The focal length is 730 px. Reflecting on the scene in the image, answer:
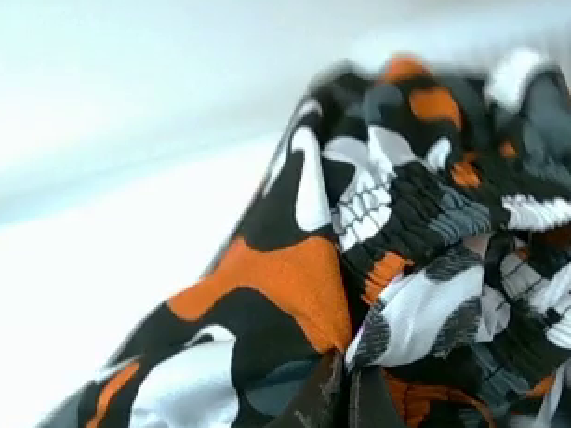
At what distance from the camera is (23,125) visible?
531mm

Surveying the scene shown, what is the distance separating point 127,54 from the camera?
0.453 metres

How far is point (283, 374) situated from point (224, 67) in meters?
0.359

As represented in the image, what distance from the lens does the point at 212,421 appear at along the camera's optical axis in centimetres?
13.2

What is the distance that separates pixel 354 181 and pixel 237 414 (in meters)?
0.054

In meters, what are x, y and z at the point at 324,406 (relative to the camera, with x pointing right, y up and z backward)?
(0.006, -0.030, -0.111)

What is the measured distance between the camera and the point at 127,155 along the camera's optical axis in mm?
579

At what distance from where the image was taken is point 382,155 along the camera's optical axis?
0.519 feet

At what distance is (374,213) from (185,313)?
43 millimetres

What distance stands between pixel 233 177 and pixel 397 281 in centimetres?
43.4

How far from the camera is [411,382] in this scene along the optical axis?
0.139 metres

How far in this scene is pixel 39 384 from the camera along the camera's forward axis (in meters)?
0.575

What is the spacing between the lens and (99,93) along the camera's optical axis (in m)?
0.495

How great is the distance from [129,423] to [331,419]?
4.7cm

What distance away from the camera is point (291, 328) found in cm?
13.4

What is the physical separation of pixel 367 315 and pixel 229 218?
0.423m

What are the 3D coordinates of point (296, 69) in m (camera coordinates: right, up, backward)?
(0.008, 0.089, -0.469)

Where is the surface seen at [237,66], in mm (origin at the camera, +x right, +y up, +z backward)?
(-28, 90, -464)
